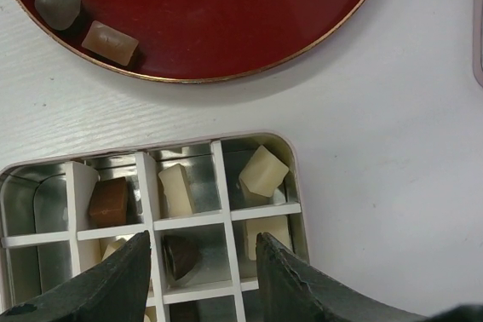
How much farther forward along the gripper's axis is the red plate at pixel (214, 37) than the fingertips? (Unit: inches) 7.2
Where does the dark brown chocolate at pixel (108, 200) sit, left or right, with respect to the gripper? left
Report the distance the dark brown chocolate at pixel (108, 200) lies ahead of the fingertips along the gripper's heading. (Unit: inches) 2.6
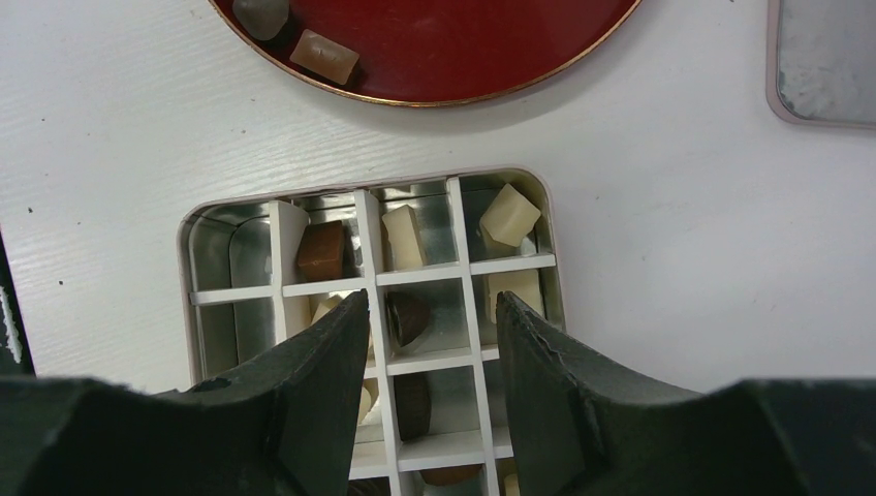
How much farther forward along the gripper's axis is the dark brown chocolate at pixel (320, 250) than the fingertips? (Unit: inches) 2.6
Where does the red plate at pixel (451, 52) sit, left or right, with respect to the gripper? right
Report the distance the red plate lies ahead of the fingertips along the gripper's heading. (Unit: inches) 7.1
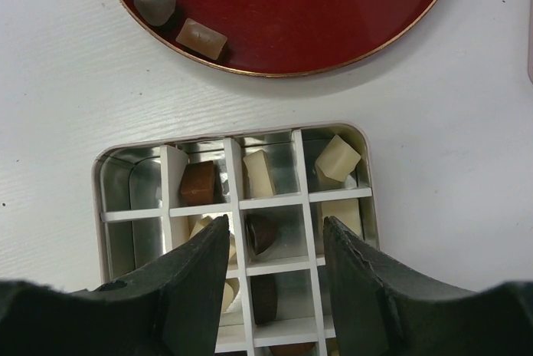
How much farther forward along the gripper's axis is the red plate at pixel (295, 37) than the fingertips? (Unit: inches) 7.1
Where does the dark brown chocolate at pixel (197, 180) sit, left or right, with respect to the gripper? left
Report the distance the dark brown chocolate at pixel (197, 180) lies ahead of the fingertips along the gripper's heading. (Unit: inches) 2.8
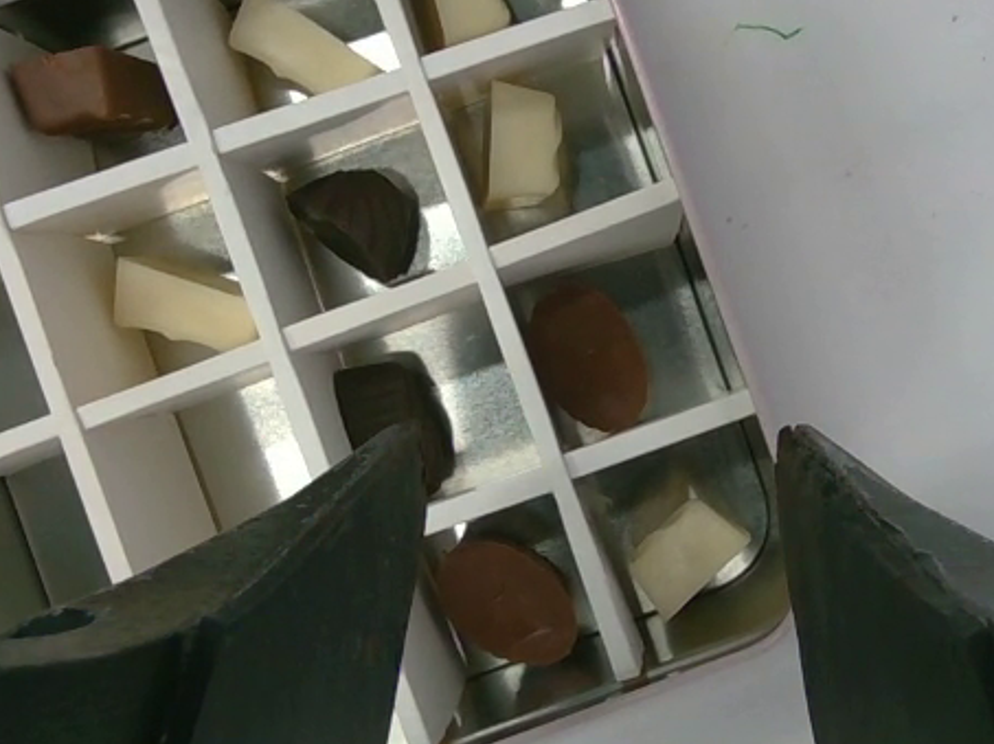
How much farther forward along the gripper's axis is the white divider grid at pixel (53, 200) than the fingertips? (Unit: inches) 2.4
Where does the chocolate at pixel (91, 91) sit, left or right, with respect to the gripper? left
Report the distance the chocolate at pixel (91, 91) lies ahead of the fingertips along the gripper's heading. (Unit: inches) 3.5
